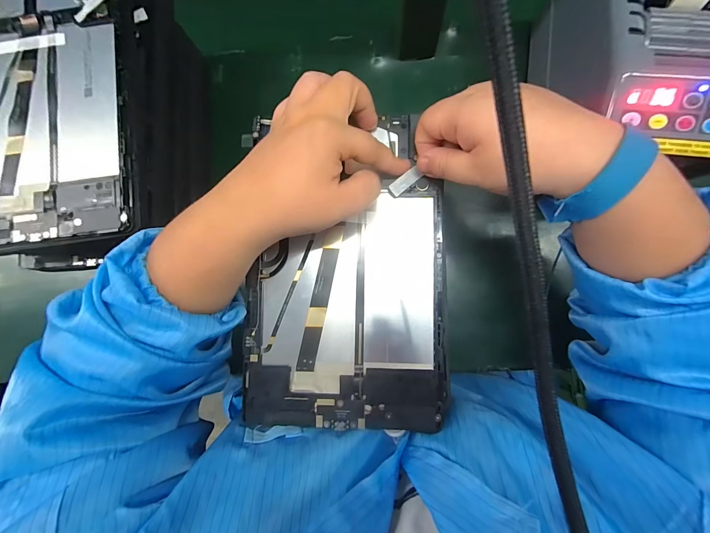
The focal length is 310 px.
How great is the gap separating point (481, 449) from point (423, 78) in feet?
1.199

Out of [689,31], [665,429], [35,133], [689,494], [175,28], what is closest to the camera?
[689,494]

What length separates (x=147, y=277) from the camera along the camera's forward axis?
192 millimetres

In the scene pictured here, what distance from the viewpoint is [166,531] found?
6.25 inches

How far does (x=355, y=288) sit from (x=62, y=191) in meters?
0.239

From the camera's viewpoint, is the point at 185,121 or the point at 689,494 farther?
the point at 185,121

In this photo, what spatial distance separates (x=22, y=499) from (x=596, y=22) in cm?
47.2

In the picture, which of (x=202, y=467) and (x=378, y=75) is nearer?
(x=202, y=467)

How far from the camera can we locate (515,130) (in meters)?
0.069

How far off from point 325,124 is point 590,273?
19.2cm

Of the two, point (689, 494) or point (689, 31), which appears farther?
point (689, 31)

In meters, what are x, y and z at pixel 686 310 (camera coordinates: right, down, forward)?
(0.190, 0.025, 0.178)

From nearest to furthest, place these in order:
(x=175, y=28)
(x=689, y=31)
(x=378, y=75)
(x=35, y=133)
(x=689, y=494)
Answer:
1. (x=689, y=494)
2. (x=689, y=31)
3. (x=35, y=133)
4. (x=175, y=28)
5. (x=378, y=75)

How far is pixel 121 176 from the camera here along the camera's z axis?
0.240 metres

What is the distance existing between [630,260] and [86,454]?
33.6cm

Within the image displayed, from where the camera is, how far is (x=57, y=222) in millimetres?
239

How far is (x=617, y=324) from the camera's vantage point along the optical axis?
0.202 meters

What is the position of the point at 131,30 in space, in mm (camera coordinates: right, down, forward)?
(-187, -197, 261)

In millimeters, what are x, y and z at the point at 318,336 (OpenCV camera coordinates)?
(-28, 53, 236)

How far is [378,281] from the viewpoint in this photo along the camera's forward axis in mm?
241

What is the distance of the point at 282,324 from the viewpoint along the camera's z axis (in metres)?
0.238

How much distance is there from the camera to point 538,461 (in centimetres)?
20.2

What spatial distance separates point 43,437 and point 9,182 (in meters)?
0.203
